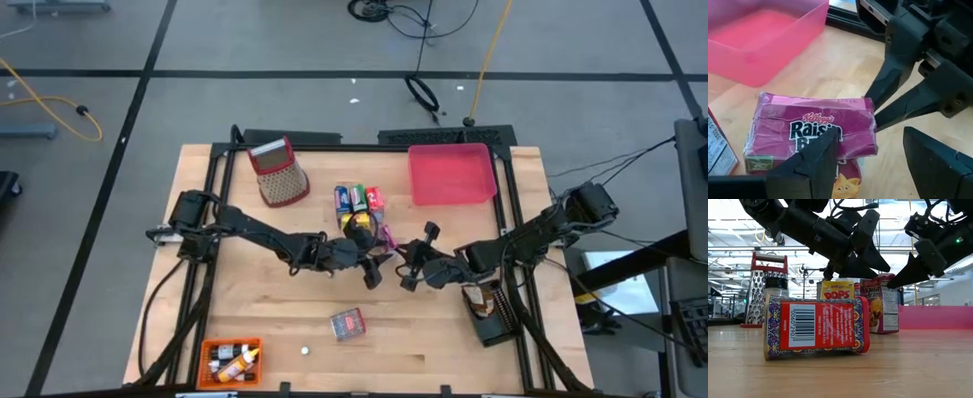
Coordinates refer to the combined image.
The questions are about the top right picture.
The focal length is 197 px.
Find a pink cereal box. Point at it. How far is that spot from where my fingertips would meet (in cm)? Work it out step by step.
Where the fingertips would meet: pixel (869, 134), depth: about 11.0 cm
Pink cereal box: pixel (815, 129), depth: about 10.9 cm
Forward = object depth - fingertip depth = 10.9 - 11.0 = -0.1 cm
Right of the fingertips: about -3.0 cm
Down from the fingertips: about -0.2 cm
Distance = sqrt(forward^2 + right^2 + down^2) = sqrt((-0.1)^2 + (-3.0)^2 + (-0.2)^2) = 3.0 cm
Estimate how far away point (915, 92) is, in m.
0.13
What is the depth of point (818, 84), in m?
0.31
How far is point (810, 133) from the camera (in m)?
0.11
